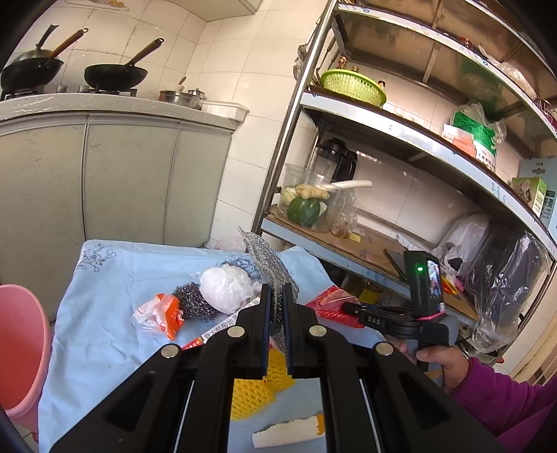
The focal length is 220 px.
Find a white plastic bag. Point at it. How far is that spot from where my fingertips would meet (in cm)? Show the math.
Where the fingertips would meet: at (276, 292), depth ~ 13.1 cm
White plastic bag: at (227, 288), depth ~ 23.9 cm
Forward = object depth - fingertip depth = 23.9 - 13.1 = 10.8 cm
Right of the fingertips ~ -5.7 cm
Down from the fingertips ~ 2.5 cm
Straight-line distance = sqrt(forward**2 + right**2 + down**2) = sqrt(10.8**2 + (-5.7)**2 + 2.5**2) = 12.5 cm
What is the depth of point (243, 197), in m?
1.126
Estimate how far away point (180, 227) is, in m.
1.000
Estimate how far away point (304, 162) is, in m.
0.945
